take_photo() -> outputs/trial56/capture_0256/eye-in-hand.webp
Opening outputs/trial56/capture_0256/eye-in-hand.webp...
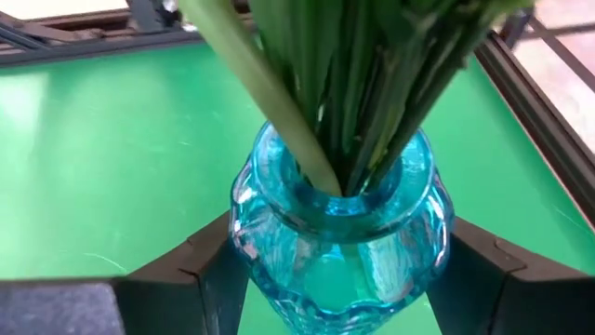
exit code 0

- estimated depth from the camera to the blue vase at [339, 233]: 0.066 m
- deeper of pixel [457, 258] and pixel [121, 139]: pixel [121, 139]
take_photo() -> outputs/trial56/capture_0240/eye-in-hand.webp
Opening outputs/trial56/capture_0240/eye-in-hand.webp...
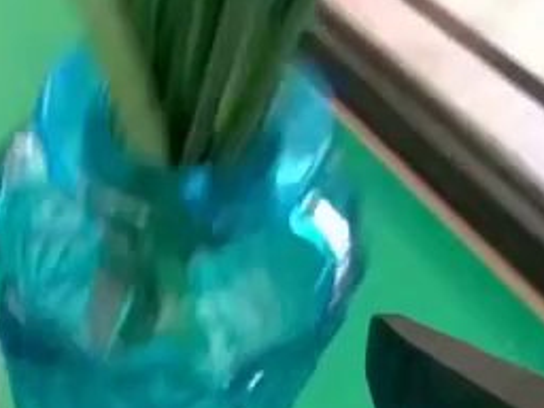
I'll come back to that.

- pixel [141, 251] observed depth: 0.083 m
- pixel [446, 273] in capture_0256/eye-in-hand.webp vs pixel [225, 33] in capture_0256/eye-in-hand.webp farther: pixel [446, 273] in capture_0256/eye-in-hand.webp
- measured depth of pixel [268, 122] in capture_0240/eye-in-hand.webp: 0.085 m
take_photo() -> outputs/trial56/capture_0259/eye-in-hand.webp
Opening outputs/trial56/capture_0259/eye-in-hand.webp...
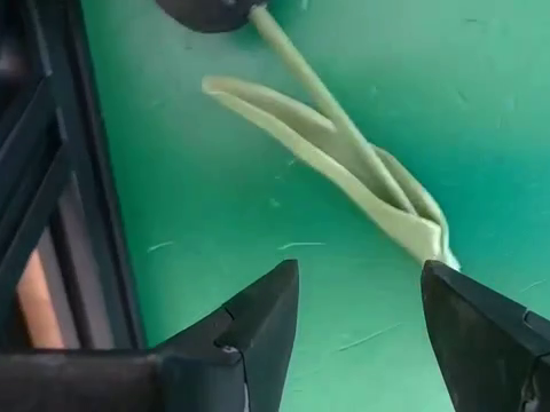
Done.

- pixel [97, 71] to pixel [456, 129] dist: 0.120 m
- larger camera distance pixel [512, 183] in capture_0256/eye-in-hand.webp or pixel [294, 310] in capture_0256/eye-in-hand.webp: pixel [512, 183] in capture_0256/eye-in-hand.webp
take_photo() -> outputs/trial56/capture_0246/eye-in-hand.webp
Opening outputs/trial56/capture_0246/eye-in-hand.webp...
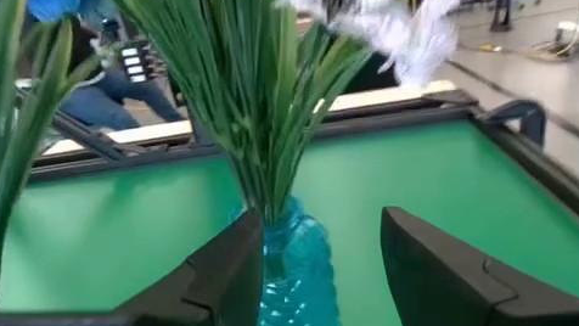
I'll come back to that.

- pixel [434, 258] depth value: 0.076 m
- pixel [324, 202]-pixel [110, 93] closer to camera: pixel [324, 202]
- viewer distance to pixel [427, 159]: 0.465 m
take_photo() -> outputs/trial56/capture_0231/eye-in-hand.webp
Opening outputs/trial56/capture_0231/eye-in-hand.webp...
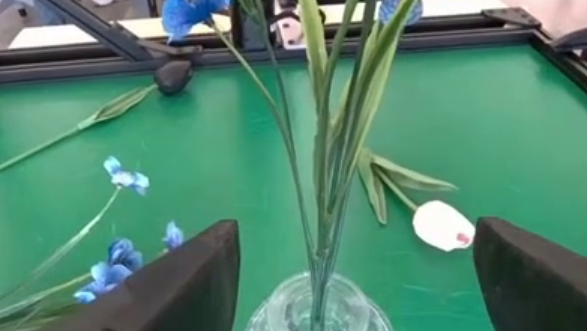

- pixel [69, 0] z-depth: 0.548 m
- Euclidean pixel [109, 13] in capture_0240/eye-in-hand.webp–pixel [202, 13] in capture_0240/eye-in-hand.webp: 0.009 m
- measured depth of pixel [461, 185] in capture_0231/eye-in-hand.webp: 0.421 m
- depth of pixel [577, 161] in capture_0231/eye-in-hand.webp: 0.441 m
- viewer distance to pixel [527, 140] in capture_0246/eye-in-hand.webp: 0.437 m
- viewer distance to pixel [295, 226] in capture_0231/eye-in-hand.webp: 0.390 m
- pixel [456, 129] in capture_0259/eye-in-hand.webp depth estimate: 0.112 m
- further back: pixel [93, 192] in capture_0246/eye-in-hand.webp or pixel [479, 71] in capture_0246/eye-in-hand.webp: pixel [479, 71] in capture_0246/eye-in-hand.webp
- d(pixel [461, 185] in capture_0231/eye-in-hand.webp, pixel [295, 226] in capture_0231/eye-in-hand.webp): 0.152 m
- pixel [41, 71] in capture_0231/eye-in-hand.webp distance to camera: 0.591 m
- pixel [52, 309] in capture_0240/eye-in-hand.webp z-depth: 0.084 m
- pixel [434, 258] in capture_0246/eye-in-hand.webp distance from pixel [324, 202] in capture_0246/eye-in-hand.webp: 0.346 m
